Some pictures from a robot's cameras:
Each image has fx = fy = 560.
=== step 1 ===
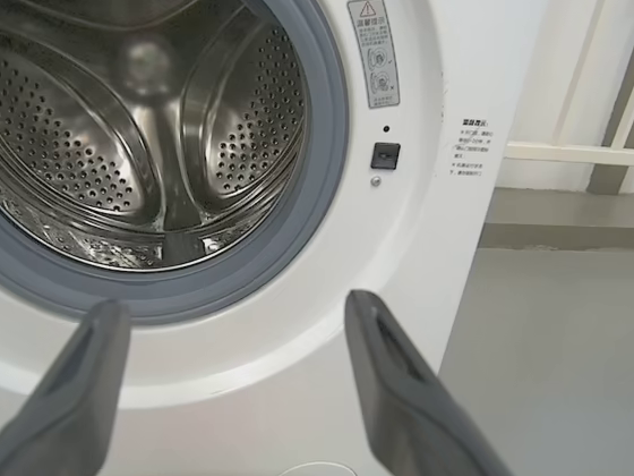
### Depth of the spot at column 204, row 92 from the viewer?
about 0.641 m

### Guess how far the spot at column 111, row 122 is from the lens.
about 0.659 m

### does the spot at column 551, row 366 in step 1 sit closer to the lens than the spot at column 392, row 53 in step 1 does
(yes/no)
no

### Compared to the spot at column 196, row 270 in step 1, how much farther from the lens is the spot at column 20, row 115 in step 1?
about 0.165 m

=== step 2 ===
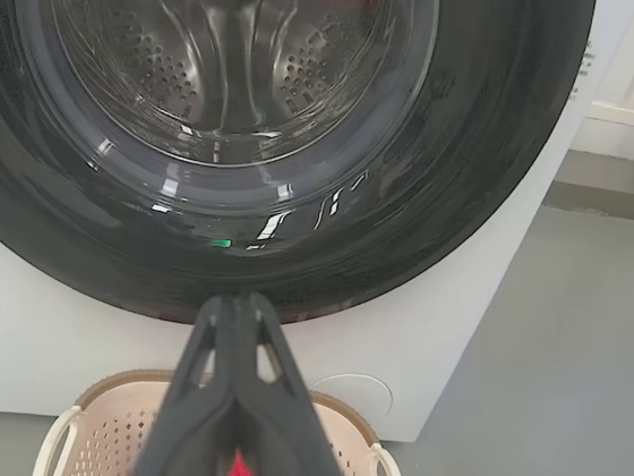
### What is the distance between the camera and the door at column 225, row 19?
about 0.382 m

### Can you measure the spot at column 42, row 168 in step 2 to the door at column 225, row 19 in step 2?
about 0.170 m

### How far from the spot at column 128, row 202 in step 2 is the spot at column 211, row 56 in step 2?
about 0.127 m

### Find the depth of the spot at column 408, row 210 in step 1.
about 0.446 m

